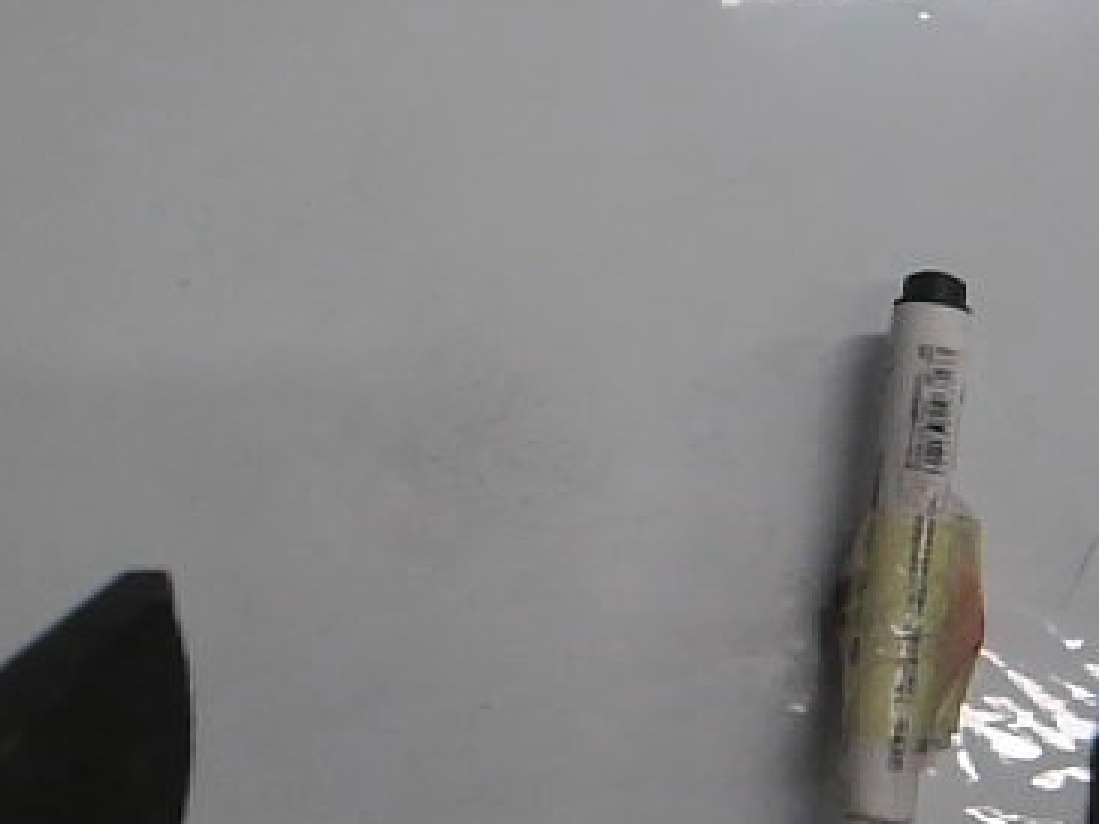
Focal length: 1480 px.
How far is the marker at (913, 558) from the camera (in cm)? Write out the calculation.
Physical size ≈ 10.5 cm
Edges: (913, 273), (913, 819)
Apparent size = 819 − 273 = 546 px
Depth = focal length × physical size / apparent size = 1480 × 10.5 / 546 = 28.5 cm
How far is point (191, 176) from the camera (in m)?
0.33
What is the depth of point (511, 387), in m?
0.32
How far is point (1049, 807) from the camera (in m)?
0.31
